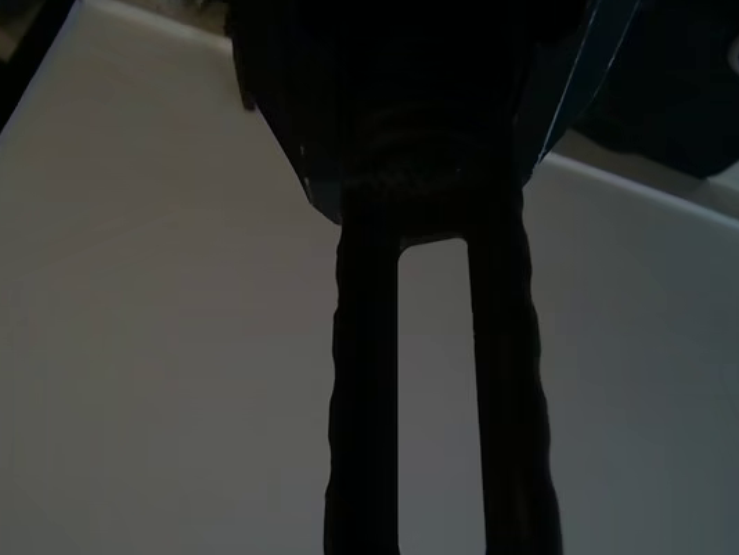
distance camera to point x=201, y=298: 0.418m
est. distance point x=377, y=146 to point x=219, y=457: 0.352m
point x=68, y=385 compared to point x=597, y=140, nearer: point x=68, y=385
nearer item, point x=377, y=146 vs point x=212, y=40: point x=377, y=146
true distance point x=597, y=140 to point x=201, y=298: 0.497m
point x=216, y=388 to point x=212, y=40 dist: 0.346m
